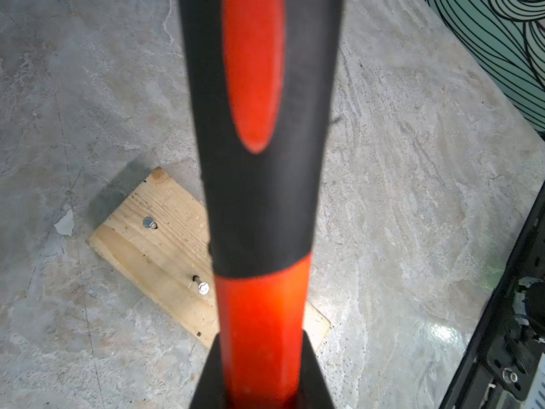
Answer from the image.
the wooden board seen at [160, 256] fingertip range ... 5.9 inches
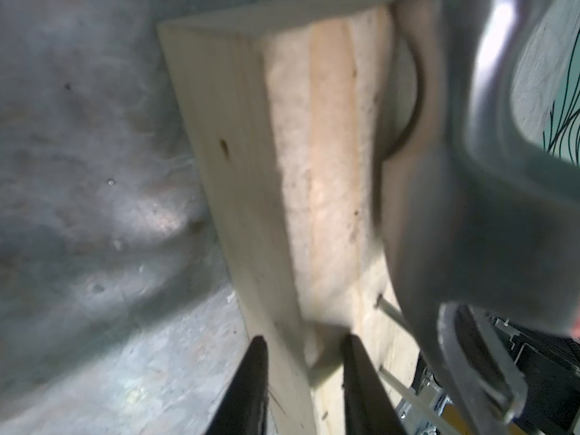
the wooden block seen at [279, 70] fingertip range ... 3.2 inches
